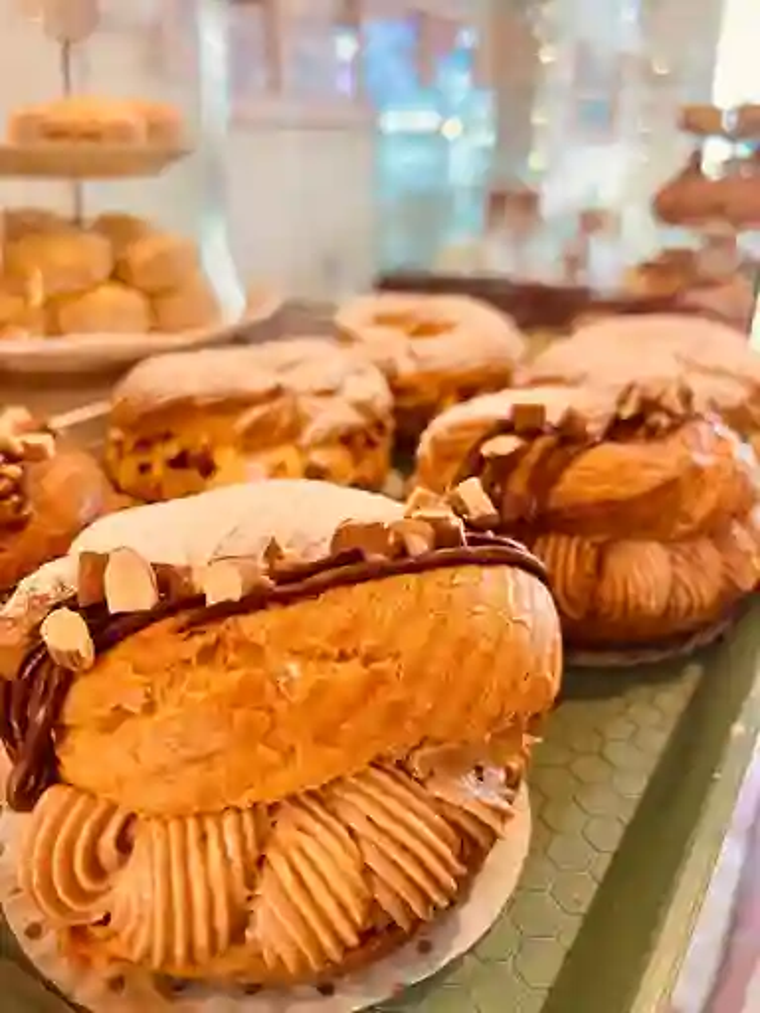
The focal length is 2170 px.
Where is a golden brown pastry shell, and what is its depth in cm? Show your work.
Position in the image: (289, 760)
Edge pixels: (48, 919), (547, 590)
Size in the image = √((547 - 48)² + (919 - 590)²) = 598 px
Physical size ≈ 9.9 cm
Distance = focal length × physical size / size in the image = 2170 × 9.9 / 598 = 35.9 cm
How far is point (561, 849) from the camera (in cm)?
41.4
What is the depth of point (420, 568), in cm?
37.0
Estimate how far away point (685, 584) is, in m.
0.47
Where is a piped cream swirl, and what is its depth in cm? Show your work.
Position in the image: (264, 869)
Edge pixels: (30, 893), (505, 826)
Size in the image = √((505 - 30)² + (893 - 826)²) = 480 px
Physical size ≈ 7.9 cm
Distance = focal length × physical size / size in the image = 2170 × 7.9 / 480 = 35.7 cm
